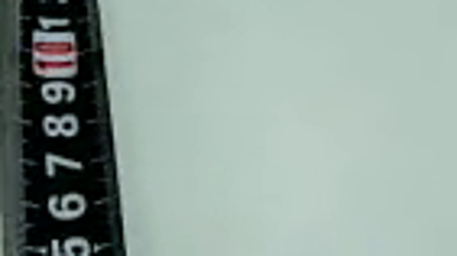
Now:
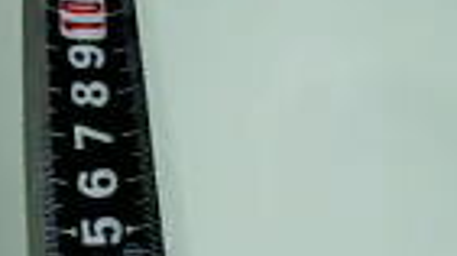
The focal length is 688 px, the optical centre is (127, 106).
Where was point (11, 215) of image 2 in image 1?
out of view
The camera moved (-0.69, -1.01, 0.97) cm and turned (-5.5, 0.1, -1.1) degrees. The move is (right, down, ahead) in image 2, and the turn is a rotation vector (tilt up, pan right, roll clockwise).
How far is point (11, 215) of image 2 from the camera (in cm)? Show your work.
Same point in image 1: out of view, so can't triangulate
Estimated depth ≈ 14.5 cm
